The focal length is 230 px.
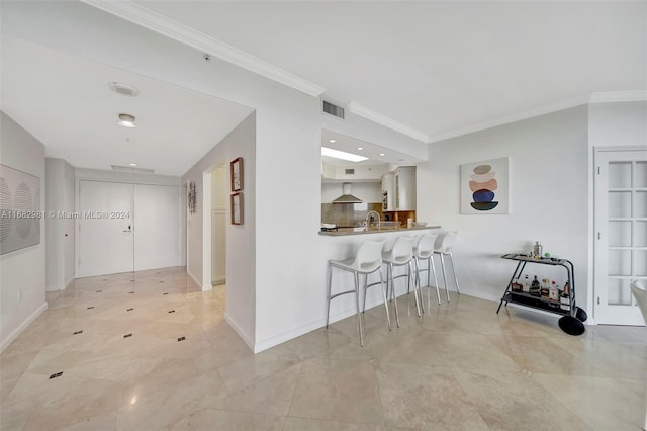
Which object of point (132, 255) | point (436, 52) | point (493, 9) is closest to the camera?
point (493, 9)

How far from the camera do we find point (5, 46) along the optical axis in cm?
135

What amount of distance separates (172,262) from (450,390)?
20.4 ft

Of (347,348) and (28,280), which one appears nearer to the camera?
(347,348)

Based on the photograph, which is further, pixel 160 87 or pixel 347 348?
pixel 347 348

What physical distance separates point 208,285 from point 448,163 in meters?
4.53

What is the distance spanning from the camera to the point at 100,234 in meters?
4.97

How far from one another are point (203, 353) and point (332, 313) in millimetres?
1342

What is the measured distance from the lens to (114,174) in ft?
16.6

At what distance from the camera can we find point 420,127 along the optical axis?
3.71 meters

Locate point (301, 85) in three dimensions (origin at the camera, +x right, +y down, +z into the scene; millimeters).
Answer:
(-222, -1327, 2383)

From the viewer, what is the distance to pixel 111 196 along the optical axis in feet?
16.6

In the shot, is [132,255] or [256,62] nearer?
[256,62]

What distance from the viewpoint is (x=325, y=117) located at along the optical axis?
104 inches

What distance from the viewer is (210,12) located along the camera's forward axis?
1.58 m

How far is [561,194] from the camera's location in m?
2.91

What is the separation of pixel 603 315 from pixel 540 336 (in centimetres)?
107

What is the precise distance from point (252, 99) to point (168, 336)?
2.54 meters

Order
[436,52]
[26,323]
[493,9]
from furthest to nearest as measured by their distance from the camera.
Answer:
1. [26,323]
2. [436,52]
3. [493,9]

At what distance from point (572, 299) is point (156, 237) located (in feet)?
24.4

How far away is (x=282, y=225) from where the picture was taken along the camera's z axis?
230 centimetres

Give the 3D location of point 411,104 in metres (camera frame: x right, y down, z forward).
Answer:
(1.11, -1.39, 2.94)

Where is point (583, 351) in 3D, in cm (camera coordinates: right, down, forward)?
(239, 125, 215)
